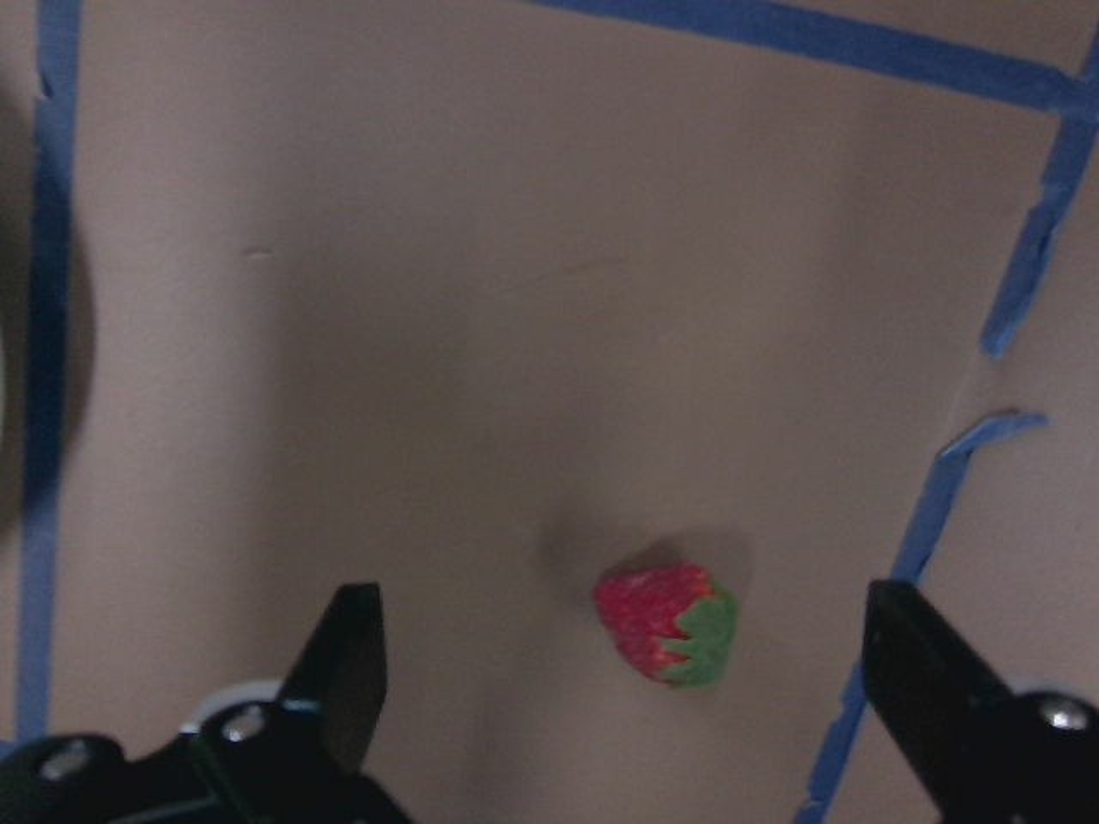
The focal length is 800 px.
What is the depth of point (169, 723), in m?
0.24
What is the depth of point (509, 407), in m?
0.21
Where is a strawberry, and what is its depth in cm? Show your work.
Location: (670, 618)
Edge pixels: (614, 638), (735, 615)
Size in pixels = √((735 - 614)² + (638 - 615)²) = 123 px
Physical size ≈ 3.2 cm
Distance = focal length · physical size / size in pixels = 800 · 3.2 / 123 = 20.8 cm
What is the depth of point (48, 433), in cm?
21.0
